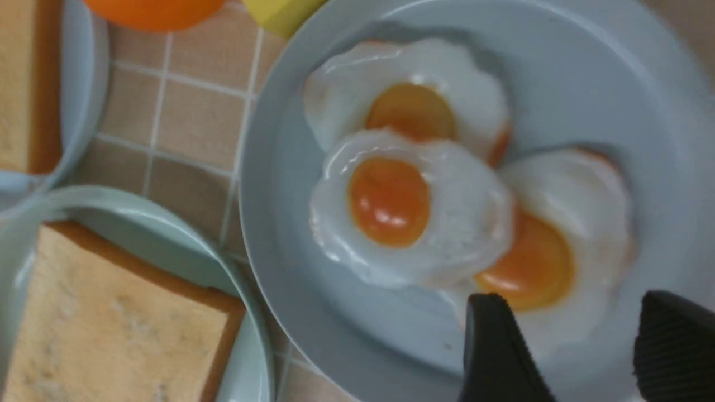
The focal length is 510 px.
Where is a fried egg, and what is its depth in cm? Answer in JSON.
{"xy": [413, 202], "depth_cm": 20.0}
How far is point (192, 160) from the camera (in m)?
0.252
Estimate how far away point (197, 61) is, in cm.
24.7
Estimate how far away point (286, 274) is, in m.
0.232
